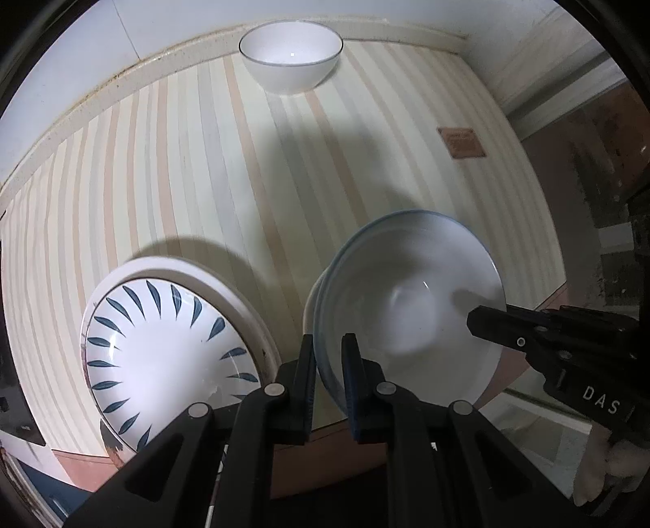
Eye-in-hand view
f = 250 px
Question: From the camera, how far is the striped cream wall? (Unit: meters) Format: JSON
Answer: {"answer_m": null}

Question: Where along the depth axis is the spot at (234,245), counting from the camera? (Unit: meters) Format: JSON
Answer: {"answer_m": 0.206}

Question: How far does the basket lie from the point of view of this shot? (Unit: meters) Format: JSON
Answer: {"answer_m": null}

Question: Where in the image can you see the striped tablecloth? Format: JSON
Answer: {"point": [244, 162]}

Question: What's the camera's distance to the spot at (133,285)? (Unit: meters) Format: JSON
Answer: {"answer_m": 0.156}

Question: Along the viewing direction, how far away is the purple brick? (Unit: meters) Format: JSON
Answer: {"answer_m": null}

Question: Estimate how far from the lens the brown label is. (Unit: meters) Format: JSON
Answer: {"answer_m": 0.253}

